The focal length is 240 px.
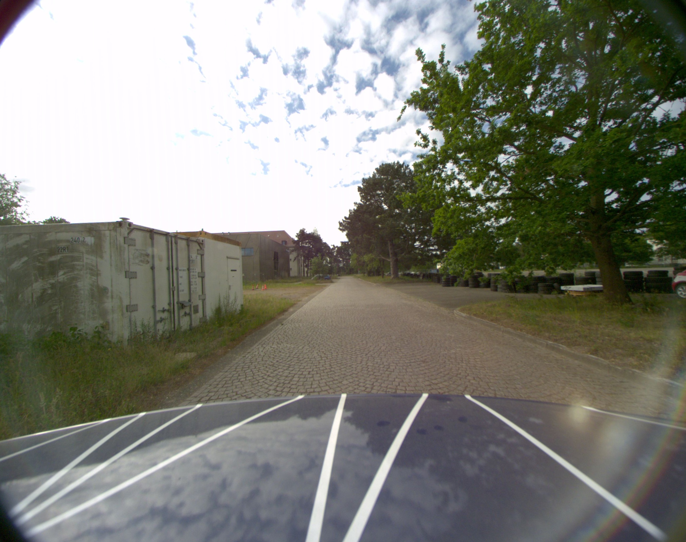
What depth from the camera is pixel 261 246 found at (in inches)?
1975

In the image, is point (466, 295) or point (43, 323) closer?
point (43, 323)

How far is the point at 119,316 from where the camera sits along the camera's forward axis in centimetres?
442

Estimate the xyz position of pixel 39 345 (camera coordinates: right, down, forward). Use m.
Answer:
(-5.57, 1.32, 4.41)

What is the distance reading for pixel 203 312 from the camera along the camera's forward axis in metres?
6.84

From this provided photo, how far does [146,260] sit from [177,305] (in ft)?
4.40

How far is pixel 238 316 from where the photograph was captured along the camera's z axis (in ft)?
24.8

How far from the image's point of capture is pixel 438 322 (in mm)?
7902

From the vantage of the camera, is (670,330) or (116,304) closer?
(116,304)

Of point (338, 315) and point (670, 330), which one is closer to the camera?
point (670, 330)

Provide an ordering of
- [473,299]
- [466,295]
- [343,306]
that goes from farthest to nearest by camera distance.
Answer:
[466,295] → [473,299] → [343,306]

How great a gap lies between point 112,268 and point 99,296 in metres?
0.58

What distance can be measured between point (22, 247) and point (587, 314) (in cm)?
1279

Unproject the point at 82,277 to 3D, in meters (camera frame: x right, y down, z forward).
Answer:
(-4.81, 0.07, 4.42)

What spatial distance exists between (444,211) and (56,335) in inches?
420

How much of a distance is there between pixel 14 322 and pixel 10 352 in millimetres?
876

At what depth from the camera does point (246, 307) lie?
8940 mm

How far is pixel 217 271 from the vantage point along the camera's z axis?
299 inches

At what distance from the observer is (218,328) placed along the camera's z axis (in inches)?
270

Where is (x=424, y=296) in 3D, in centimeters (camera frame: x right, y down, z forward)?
(506, 144, 1519)

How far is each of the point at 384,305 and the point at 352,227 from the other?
19.6 meters

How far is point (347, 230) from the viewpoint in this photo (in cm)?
3416

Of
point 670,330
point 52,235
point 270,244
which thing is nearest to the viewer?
point 52,235
